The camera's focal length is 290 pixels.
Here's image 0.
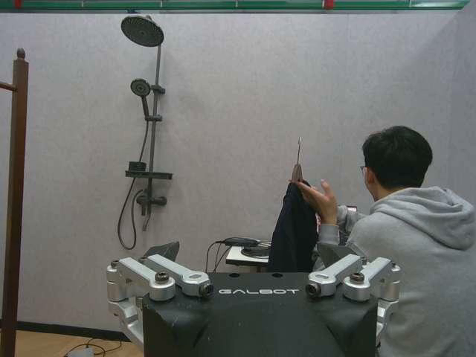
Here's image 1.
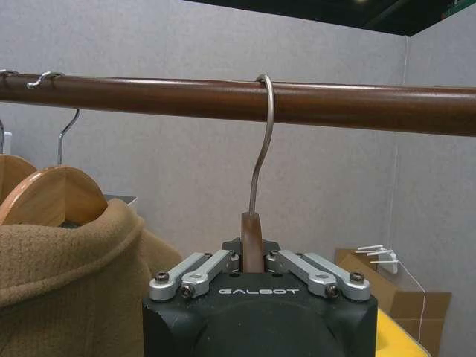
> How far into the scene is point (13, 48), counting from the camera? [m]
1.58 metres
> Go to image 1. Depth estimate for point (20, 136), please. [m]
1.63 metres
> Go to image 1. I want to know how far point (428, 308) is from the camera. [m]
1.29 metres
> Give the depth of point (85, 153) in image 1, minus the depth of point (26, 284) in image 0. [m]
-0.30 metres
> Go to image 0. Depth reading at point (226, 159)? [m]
1.89 metres
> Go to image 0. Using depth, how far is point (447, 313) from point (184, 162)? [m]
1.55 metres
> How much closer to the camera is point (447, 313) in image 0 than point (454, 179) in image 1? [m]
0.35 metres
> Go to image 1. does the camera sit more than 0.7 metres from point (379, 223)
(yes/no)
yes
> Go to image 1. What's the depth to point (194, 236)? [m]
1.87 metres
